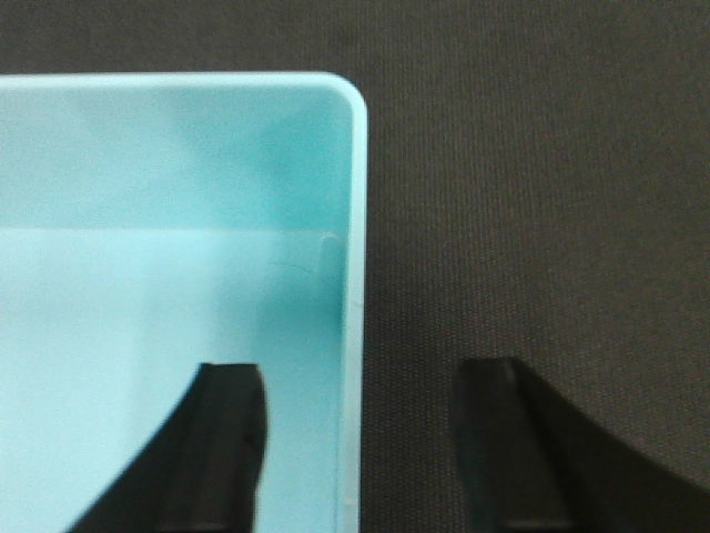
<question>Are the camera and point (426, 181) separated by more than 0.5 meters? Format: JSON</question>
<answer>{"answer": false}</answer>
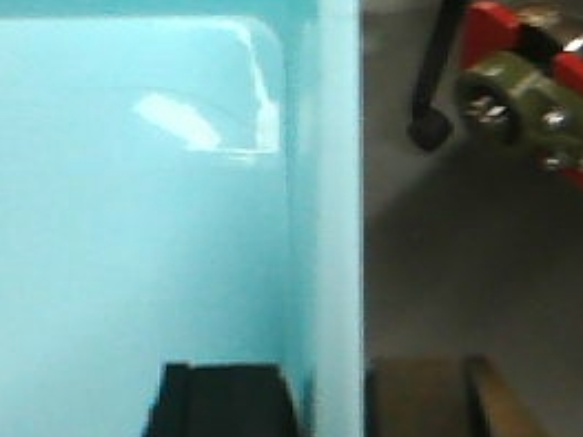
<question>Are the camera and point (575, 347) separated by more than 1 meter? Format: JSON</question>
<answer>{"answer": true}</answer>
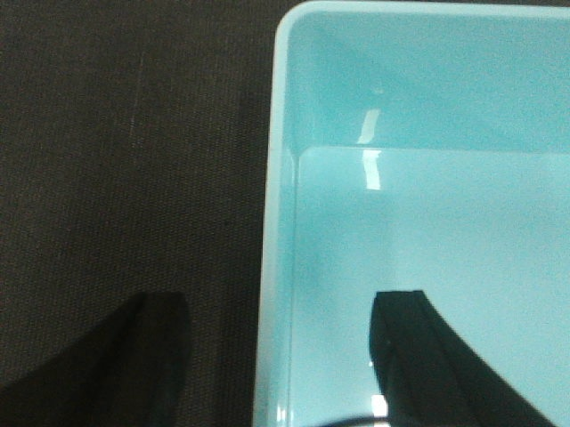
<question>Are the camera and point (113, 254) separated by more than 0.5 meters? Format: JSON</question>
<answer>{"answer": false}</answer>
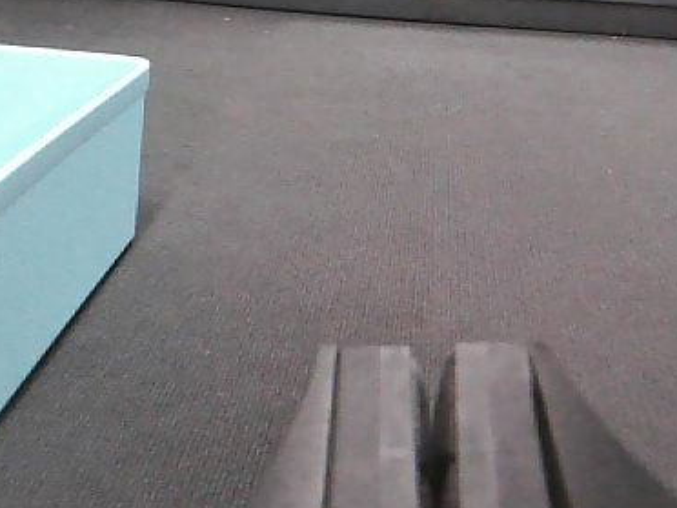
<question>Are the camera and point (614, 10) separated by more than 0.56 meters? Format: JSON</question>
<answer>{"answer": true}</answer>
